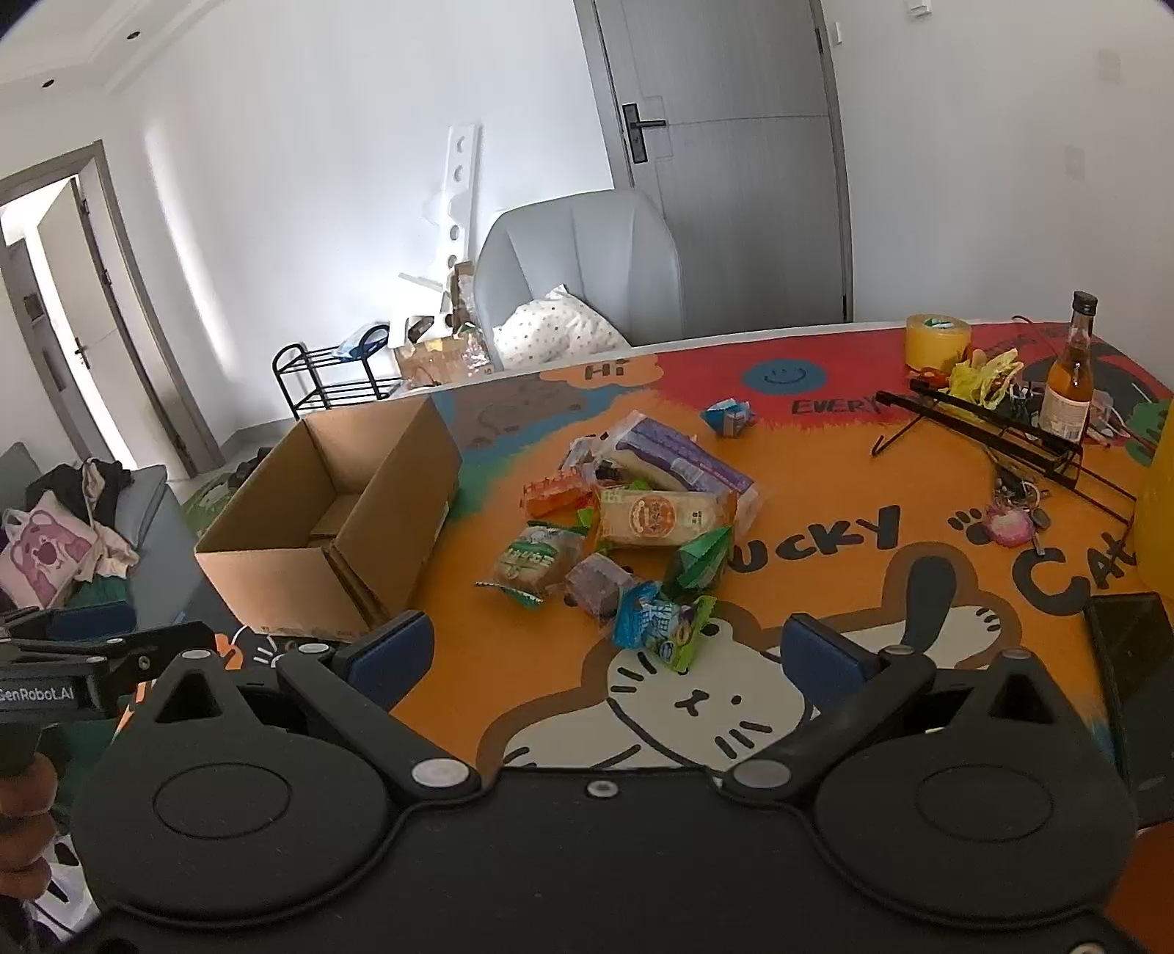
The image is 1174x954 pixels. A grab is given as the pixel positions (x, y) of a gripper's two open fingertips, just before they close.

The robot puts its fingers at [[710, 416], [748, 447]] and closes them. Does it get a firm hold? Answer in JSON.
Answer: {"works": true}

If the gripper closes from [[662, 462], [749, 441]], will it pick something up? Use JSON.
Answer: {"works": false, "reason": "misses"}

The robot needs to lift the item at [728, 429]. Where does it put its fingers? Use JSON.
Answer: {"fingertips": [[690, 426], [765, 439]]}

